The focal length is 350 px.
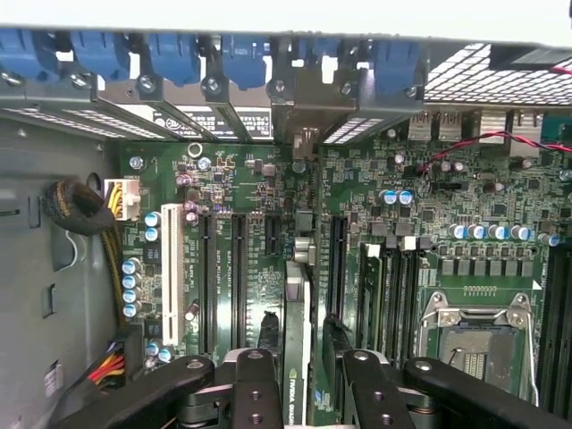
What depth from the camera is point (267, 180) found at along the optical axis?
0.218 meters

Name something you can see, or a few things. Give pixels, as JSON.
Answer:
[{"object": "gpu", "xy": [295, 345]}]

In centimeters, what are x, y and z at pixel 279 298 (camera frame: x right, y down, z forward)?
(-0.4, 5.1, 22.5)

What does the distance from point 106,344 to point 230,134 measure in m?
0.150

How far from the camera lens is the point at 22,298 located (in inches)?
5.79

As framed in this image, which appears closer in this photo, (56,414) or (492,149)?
(56,414)

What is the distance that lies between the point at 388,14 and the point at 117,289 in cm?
21.4

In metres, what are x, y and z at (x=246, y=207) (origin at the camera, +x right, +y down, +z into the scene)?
(-0.024, -0.007, 0.220)

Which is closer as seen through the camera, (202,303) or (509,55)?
(509,55)

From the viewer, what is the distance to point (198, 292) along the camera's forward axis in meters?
0.222

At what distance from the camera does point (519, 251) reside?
22.5cm

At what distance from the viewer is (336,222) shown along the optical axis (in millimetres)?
218

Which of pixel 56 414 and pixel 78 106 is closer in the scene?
pixel 78 106

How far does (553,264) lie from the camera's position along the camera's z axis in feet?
0.742

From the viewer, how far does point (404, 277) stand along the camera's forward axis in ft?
0.737

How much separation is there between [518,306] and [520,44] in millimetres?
213

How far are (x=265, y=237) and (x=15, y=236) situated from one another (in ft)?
0.411

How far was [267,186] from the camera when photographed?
0.718ft
